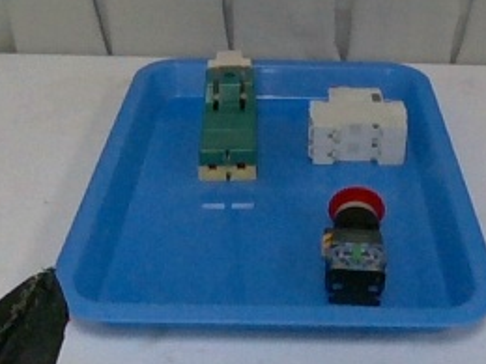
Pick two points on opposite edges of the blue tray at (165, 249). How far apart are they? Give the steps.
Actual size ~ 25.9 cm
Edges: (86, 192), (467, 197)
Size in the image = sqrt((467 - 86)**2 + (197 - 192)**2) = 381 px
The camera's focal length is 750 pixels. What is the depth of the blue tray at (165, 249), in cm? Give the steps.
Depth = focal length * actual size / size in the image = 750 * 25.9 / 381 = 51.0 cm
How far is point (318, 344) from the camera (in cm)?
44.5
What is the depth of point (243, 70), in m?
0.625
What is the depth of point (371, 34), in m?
0.729
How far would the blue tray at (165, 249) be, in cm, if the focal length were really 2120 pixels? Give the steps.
Depth = focal length * actual size / size in the image = 2120 * 25.9 / 381 = 144.1 cm
